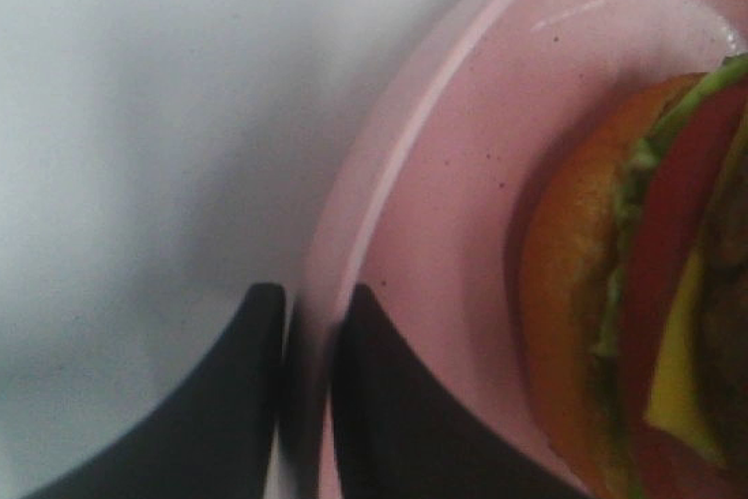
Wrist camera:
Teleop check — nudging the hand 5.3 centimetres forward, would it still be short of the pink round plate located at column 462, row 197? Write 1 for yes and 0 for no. 0
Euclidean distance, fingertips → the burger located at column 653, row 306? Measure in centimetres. ~6.0 centimetres.
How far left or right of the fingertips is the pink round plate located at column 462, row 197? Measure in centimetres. Right: 3.2 centimetres.
